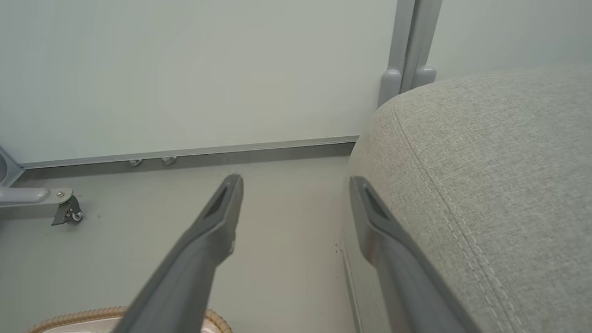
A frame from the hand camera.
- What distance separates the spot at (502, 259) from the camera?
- 148 mm
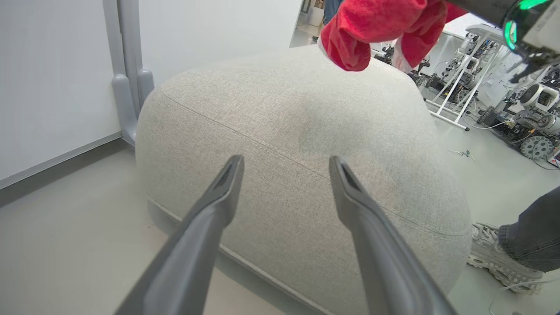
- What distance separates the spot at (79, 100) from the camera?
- 451 mm
